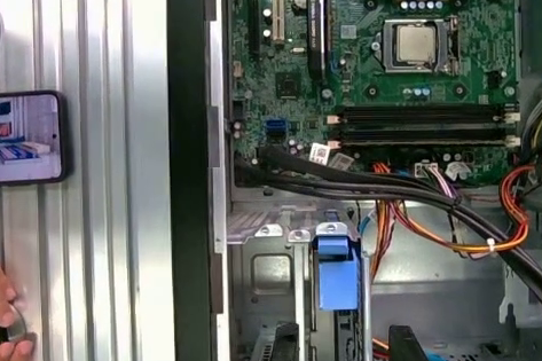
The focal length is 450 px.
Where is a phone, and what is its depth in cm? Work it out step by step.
Position in the image: (8, 138)
Opposite edges: (7, 93), (12, 183)
Size in pixels = sqrt((12 - 7)^2 + (183 - 93)^2) = 90 px
Real size ≈ 7.8 cm
Distance from the camera = focal length * real size / size in pixels = 450 * 7.8 / 90 = 39.0 cm
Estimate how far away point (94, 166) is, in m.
0.398
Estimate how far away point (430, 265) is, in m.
0.403
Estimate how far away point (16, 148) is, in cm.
38.5
